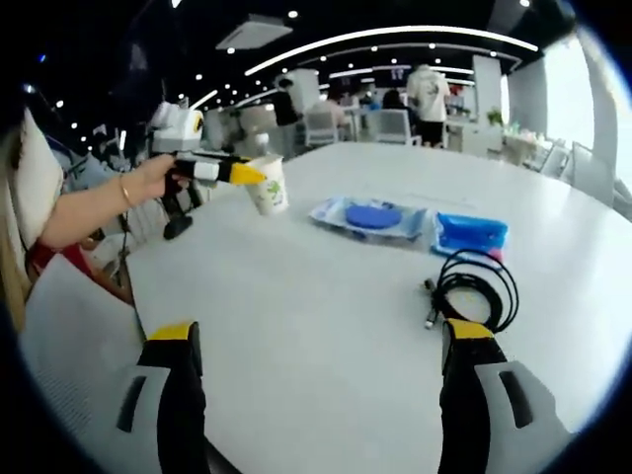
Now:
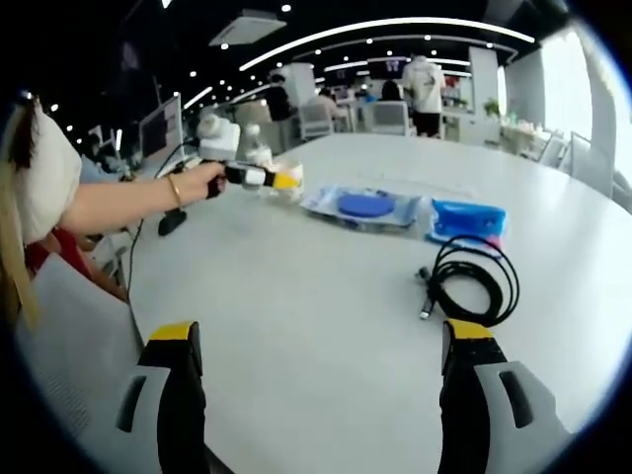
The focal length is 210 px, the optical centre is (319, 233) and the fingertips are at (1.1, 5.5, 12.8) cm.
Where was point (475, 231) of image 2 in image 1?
[478, 244]
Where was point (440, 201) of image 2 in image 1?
[445, 215]
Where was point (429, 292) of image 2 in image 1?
[433, 303]
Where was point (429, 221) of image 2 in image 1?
[434, 234]
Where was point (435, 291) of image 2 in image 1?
[439, 301]
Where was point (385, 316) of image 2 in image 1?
[391, 325]
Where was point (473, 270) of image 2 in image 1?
[476, 282]
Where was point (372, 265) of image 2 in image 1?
[379, 276]
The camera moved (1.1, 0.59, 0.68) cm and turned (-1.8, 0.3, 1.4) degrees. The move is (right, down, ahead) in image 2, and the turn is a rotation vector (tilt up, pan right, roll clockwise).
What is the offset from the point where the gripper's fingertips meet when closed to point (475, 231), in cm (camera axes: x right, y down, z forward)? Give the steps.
Match in image 1: (478, 244)
Lens distortion: too large to triangulate
Depth ≈ 25.7 cm
Right of the camera ≈ 23.8 cm
Down from the camera ≈ -0.3 cm
From the fingertips = (right, down, depth) - fingertips = (23.8, -0.3, 25.7) - (1.1, 5.5, 12.8) = (22.7, -5.8, 12.9) cm
Between the fingers? no
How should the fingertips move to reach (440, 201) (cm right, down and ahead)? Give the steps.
Match in image 1: (445, 215)
Lens distortion: too large to triangulate
Depth ≈ 28.7 cm
Right of the camera ≈ 18.9 cm
Down from the camera ≈ -4.9 cm
From the fingertips = (right, down, depth) - fingertips = (18.9, -4.9, 28.7) - (1.1, 5.5, 12.8) = (17.8, -10.4, 15.9) cm
Between the fingers? no
